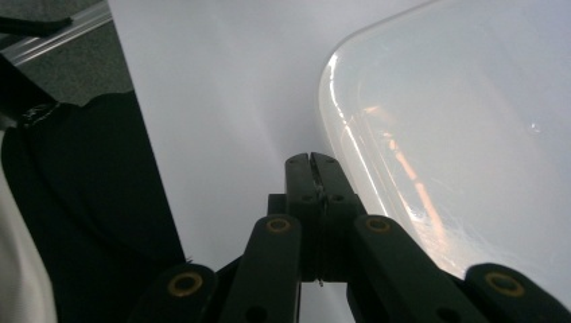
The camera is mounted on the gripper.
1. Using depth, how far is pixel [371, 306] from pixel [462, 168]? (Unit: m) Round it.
0.13 m.
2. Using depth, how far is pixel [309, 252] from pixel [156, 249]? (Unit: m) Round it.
0.21 m.
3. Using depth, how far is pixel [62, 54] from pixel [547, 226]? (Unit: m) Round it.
1.32 m.
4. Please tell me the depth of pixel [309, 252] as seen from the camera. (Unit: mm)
80 mm.
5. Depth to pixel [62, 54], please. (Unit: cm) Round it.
101 cm.
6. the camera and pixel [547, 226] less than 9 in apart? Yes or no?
Yes.
